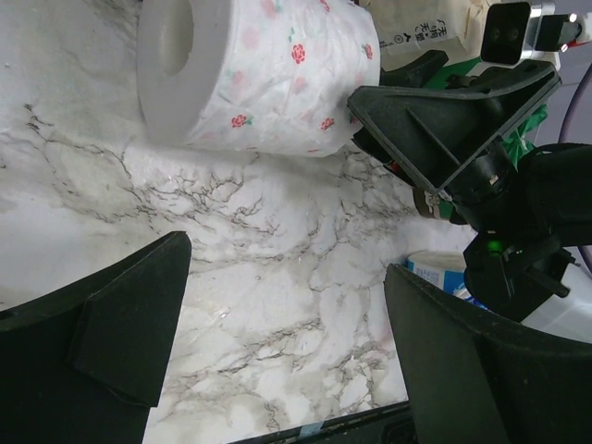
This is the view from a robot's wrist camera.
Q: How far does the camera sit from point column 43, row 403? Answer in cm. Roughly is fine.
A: 7
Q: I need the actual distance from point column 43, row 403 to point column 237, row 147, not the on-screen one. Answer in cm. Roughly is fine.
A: 17
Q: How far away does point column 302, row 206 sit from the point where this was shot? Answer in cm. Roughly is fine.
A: 35
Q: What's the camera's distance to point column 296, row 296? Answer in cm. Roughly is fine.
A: 36
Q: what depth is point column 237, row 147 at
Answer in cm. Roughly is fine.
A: 22
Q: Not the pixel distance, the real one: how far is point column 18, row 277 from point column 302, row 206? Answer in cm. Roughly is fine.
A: 22
